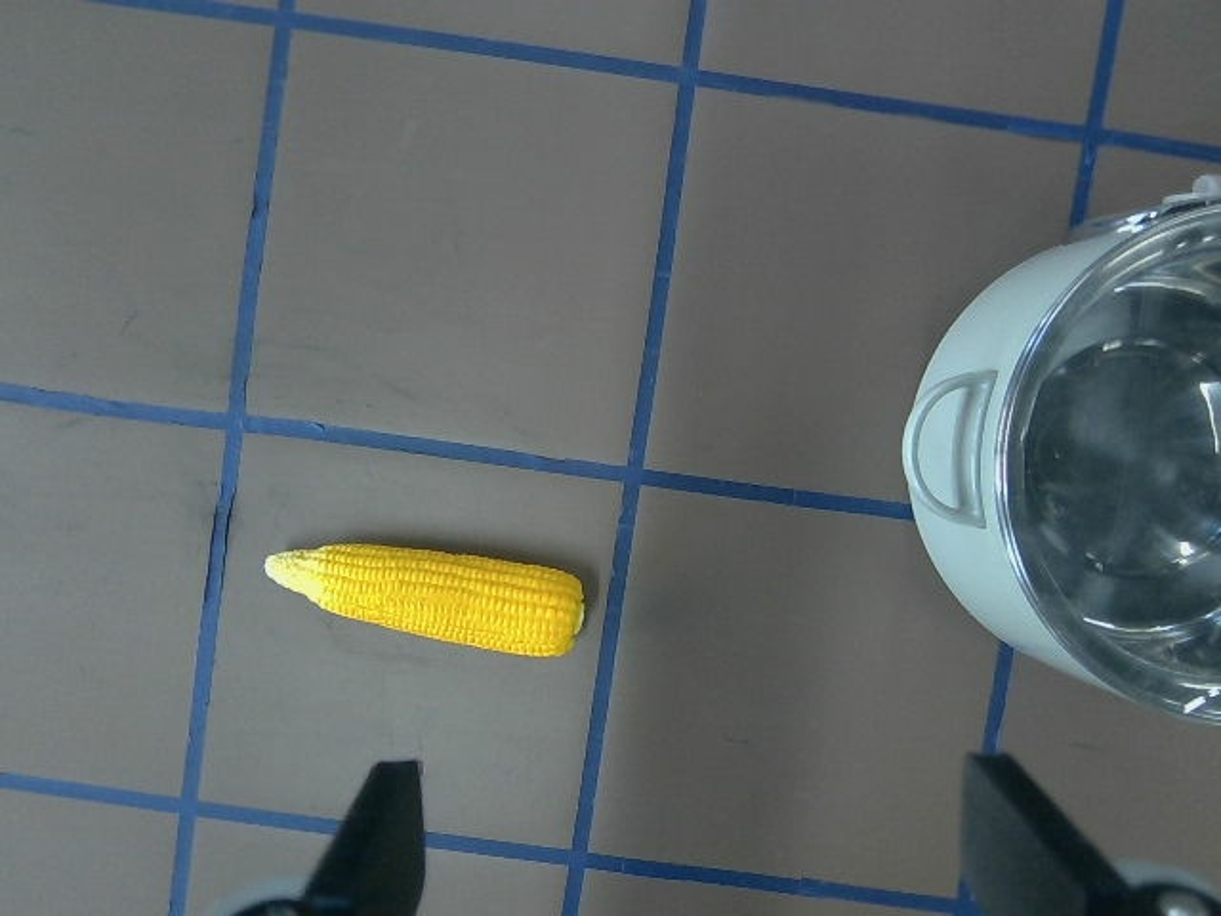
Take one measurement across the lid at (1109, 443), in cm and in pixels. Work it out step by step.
Actual size ≈ 19.6 cm
Endpoints: (1109, 252), (1109, 684)
Apparent size = 684 - 252 = 432 px
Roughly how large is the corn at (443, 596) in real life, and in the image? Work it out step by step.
Actual size ≈ 18.7 cm
Endpoints: (265, 567), (583, 619)
Apparent size = √((583 - 265)² + (619 - 567)²) = 322 px
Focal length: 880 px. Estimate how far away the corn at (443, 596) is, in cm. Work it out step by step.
Depth = focal length · actual size / apparent size = 880 · 18.7 / 322 = 51.1 cm
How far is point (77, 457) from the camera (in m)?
0.528
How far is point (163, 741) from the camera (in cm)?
53.6
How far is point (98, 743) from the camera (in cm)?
53.6
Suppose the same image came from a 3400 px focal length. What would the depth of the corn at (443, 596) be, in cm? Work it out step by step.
Depth = focal length · actual size / apparent size = 3400 · 18.7 / 322 = 197.5 cm
